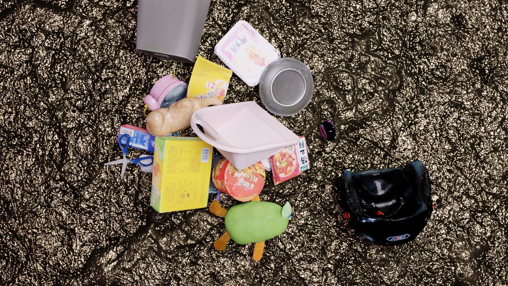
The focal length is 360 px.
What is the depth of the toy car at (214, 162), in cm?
112.8
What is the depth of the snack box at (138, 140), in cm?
112.1
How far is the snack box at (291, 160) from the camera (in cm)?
108.2
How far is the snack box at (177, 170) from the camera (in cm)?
106.0
